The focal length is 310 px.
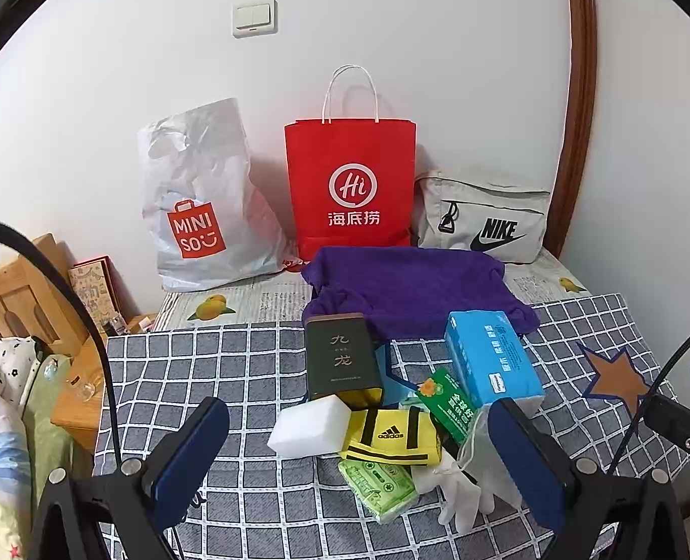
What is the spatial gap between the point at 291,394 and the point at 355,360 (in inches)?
3.94

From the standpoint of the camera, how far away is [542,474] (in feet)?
0.192

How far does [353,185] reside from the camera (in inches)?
21.43

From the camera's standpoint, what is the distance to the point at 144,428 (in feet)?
0.991

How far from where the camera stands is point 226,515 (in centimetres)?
23.0

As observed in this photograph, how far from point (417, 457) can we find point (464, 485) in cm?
5.4

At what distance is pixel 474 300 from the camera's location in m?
0.500

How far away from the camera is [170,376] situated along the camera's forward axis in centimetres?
38.0

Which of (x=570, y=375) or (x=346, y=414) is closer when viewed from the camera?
(x=346, y=414)

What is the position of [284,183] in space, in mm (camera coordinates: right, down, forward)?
(-136, -219, 667)

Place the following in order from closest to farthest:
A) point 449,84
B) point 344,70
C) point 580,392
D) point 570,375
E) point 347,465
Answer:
point 347,465, point 580,392, point 570,375, point 344,70, point 449,84

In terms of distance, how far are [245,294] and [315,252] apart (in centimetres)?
16.5

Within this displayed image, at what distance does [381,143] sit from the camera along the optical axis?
50.5 centimetres

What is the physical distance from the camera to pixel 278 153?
628 mm

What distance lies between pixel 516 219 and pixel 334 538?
2.157 feet

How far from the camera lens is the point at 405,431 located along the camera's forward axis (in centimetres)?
28.6

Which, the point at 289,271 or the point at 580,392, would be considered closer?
the point at 580,392

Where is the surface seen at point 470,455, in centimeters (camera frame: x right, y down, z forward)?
(12.2, 16.9, 24.9)

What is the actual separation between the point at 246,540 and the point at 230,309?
36.9 cm

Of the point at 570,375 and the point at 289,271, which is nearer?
the point at 570,375

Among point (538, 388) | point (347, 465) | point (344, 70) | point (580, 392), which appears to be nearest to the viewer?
point (347, 465)

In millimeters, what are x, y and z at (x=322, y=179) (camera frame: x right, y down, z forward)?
(-42, -181, 538)

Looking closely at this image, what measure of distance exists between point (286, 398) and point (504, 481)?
0.280 meters
